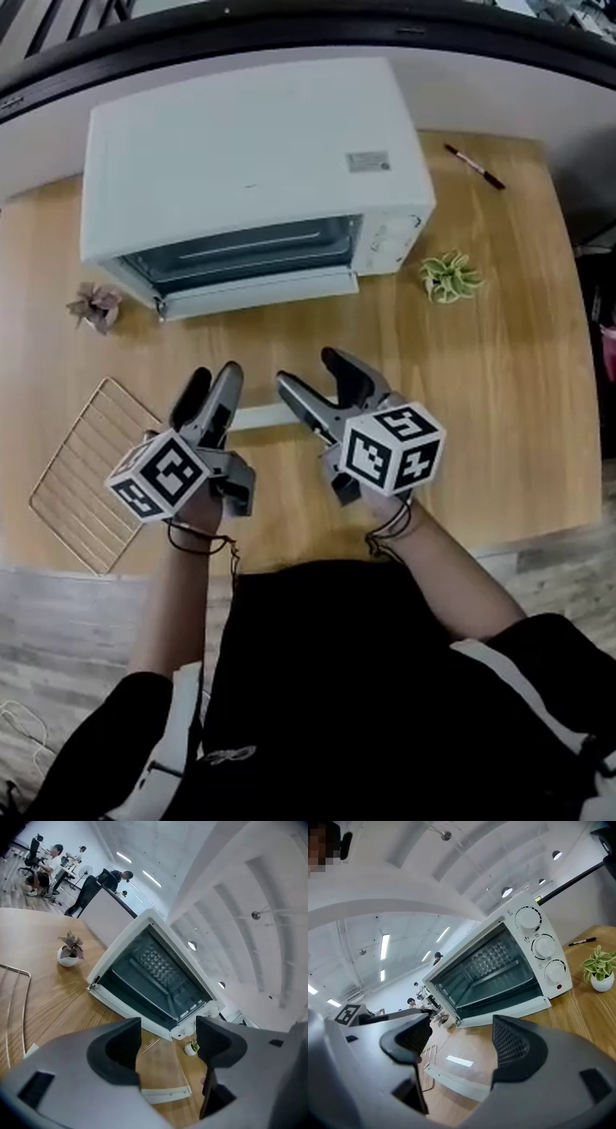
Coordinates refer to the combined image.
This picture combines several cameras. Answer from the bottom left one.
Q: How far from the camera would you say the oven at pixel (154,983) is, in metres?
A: The oven at pixel (154,983) sits about 0.485 m away.
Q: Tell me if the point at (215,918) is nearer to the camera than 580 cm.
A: yes
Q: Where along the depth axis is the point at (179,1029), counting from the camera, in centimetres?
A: It's about 30.8 cm away.
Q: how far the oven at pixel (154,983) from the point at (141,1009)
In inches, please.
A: I'd say 7.7 in.
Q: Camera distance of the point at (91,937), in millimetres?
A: About 436 mm.
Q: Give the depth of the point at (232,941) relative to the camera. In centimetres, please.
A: Its depth is about 285.1 cm.
